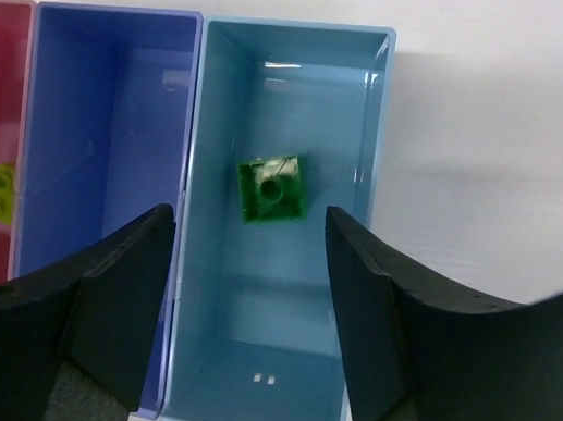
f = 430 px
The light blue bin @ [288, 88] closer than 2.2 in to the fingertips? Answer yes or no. No
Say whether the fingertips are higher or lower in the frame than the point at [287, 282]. Higher
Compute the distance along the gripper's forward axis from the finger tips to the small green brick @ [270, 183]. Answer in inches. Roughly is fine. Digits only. 2
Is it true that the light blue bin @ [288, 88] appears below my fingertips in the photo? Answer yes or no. No
